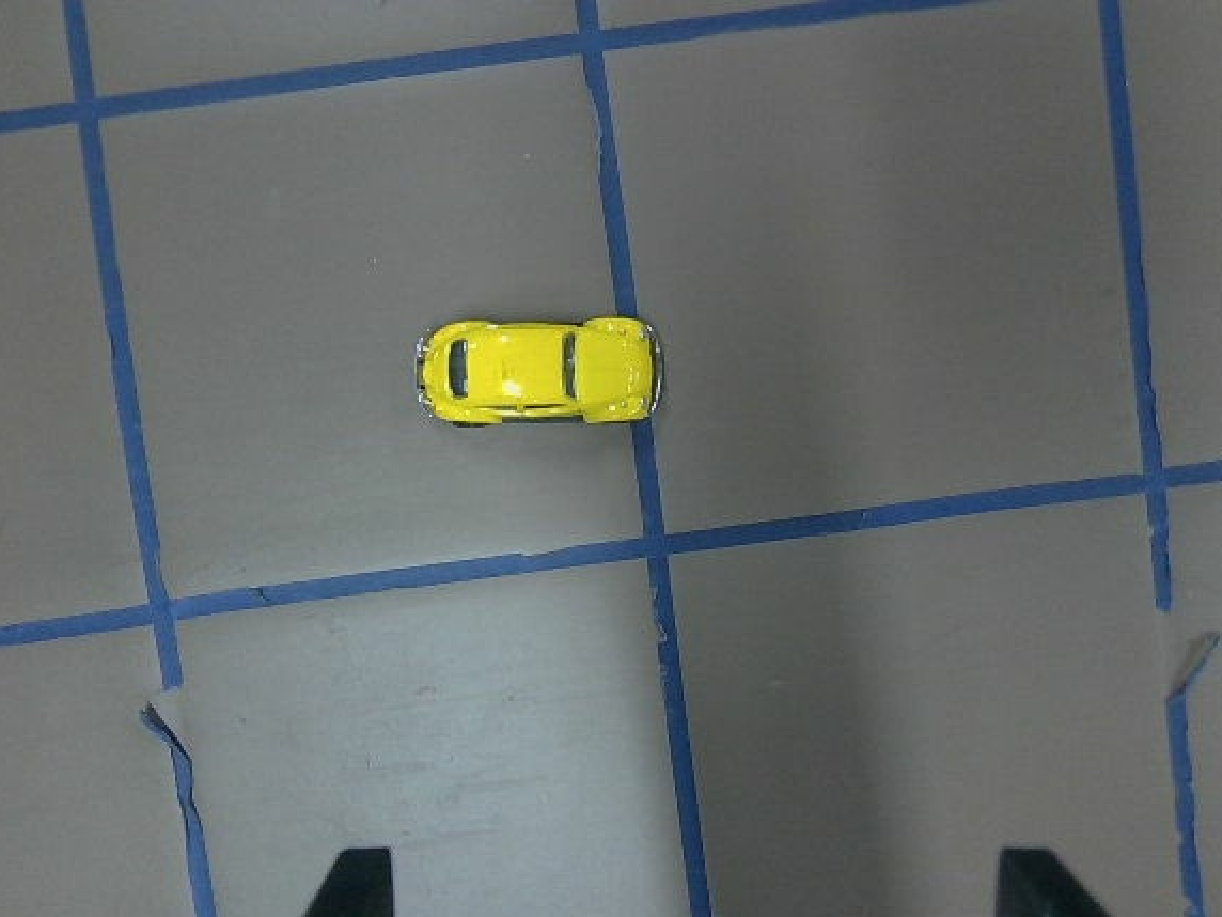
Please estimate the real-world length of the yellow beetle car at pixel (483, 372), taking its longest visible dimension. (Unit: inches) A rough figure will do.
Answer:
about 4 in
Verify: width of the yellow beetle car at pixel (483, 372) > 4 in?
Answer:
nope
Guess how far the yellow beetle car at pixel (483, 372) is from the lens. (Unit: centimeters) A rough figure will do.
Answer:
about 45 cm
